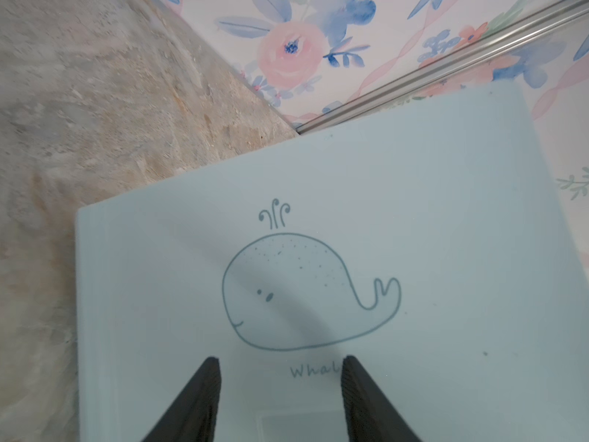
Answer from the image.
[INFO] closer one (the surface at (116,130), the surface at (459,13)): surface at (116,130)
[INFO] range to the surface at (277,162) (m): 0.123
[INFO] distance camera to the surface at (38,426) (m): 0.115
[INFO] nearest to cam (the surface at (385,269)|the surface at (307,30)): surface at (385,269)
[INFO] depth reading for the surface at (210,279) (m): 0.121
